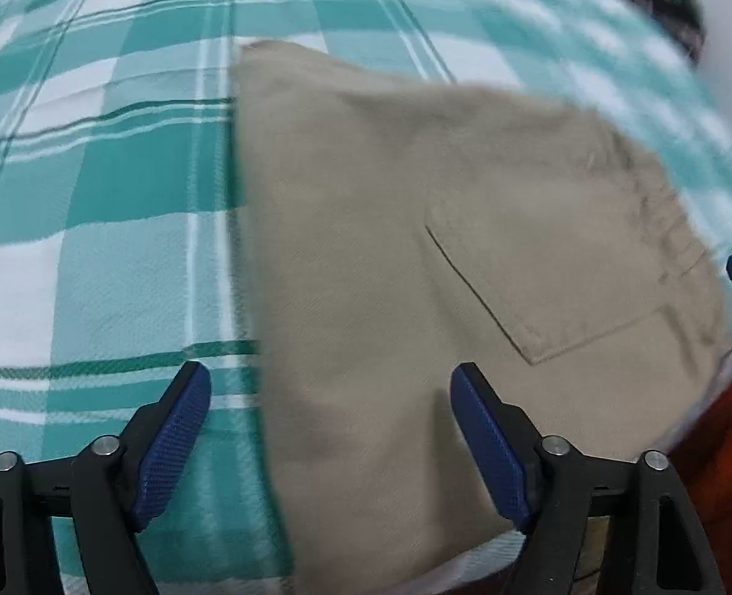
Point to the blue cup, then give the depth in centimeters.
I can't tell, because I don't see any blue cup.
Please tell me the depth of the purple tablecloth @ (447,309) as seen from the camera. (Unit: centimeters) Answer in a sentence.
I don't see the purple tablecloth anywhere in the frame.
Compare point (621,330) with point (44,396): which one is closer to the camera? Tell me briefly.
Point (44,396).
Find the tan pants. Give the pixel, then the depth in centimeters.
(432,253), 15.9 centimeters
